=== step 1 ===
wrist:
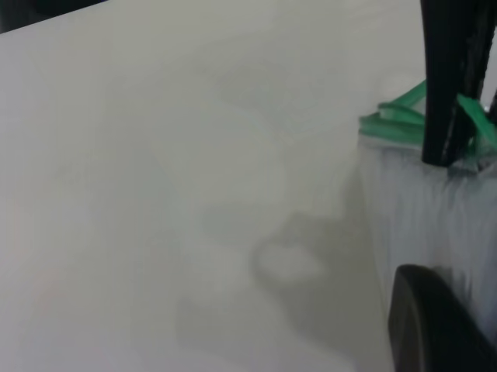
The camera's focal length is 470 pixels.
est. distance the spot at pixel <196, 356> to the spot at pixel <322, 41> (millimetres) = 315
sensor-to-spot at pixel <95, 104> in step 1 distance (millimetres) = 463
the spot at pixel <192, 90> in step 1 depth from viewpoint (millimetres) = 450
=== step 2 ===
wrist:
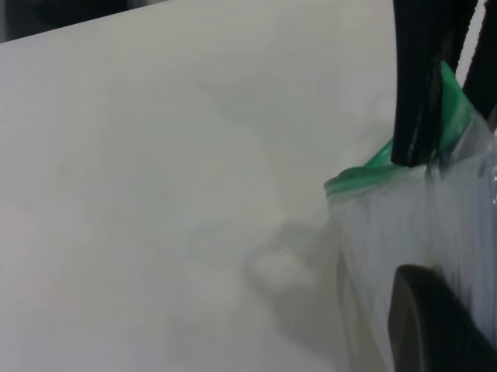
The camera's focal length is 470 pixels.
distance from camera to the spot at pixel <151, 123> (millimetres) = 454
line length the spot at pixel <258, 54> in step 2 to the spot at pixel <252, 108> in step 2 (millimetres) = 85
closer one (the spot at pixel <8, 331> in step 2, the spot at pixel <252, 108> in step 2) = spot at pixel <8, 331> in step 2
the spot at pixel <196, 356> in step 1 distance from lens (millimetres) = 294
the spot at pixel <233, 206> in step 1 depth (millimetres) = 358
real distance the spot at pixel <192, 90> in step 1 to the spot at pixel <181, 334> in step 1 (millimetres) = 238
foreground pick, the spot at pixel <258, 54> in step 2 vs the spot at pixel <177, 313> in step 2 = spot at pixel <177, 313> in step 2
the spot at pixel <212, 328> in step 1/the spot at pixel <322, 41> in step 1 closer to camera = spot at pixel <212, 328> in step 1
